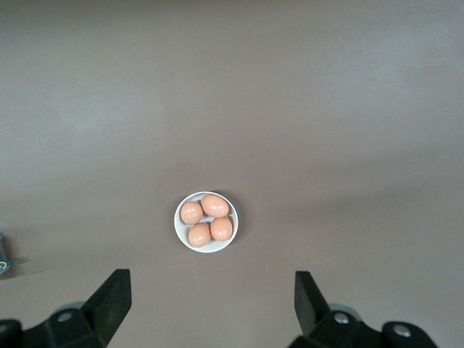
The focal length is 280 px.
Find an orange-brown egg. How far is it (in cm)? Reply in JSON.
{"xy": [221, 228], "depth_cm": 50.3}
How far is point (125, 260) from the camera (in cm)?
58.5
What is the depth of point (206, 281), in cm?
59.0
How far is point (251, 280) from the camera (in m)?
0.588
